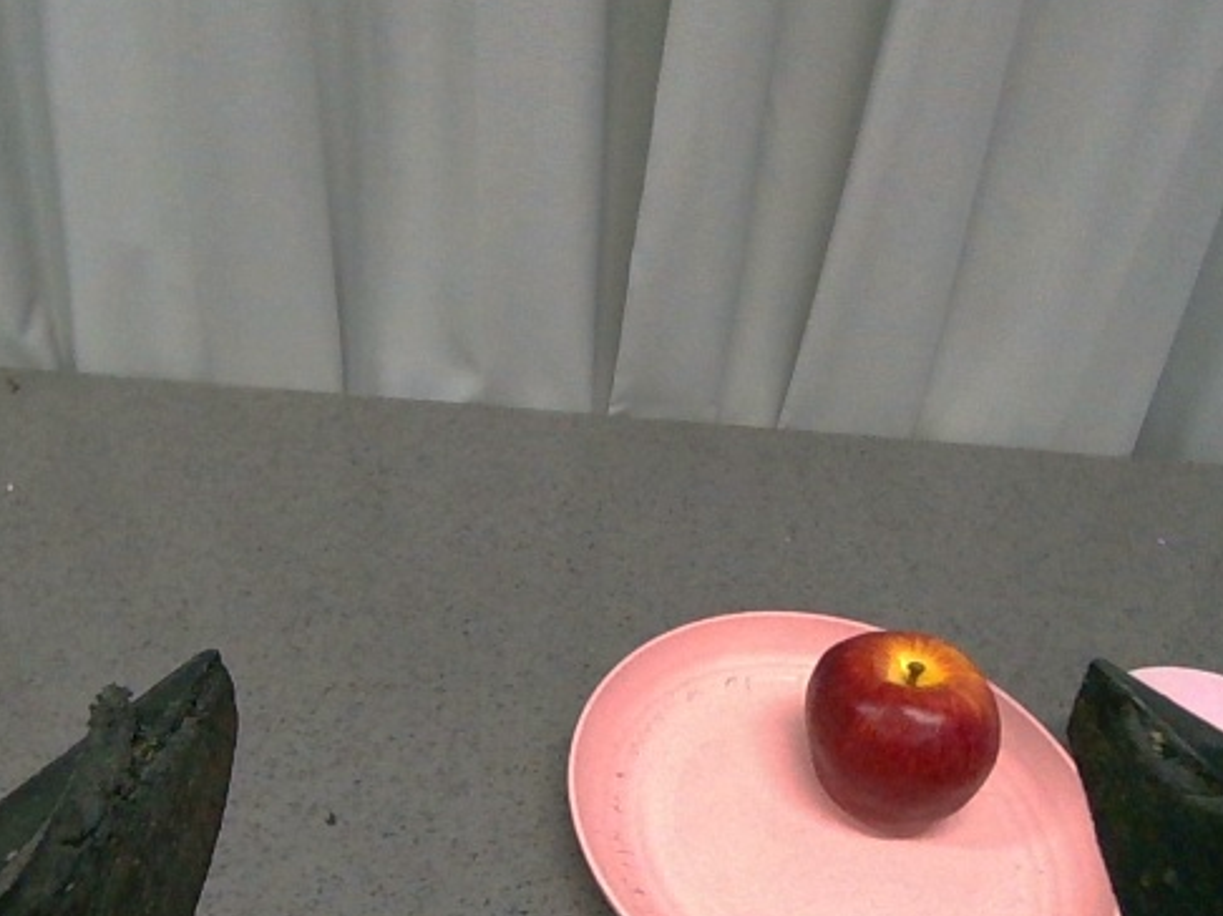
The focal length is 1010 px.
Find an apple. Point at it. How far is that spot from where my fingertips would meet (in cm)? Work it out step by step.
Where the fingertips would meet: pixel (654, 689), depth ≈ 10.2 cm
Apple: pixel (902, 718), depth ≈ 39.8 cm
Forward = object depth - fingertip depth = 39.8 - 10.2 = 29.6 cm
Right of the fingertips ≈ 12.9 cm
Down from the fingertips ≈ 6.6 cm
Total distance = sqrt(forward^2 + right^2 + down^2) = sqrt(29.6^2 + 12.9^2 + 6.6^2) = 33.0 cm
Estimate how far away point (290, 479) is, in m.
0.648
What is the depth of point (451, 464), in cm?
67.4
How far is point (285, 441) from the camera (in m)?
0.687
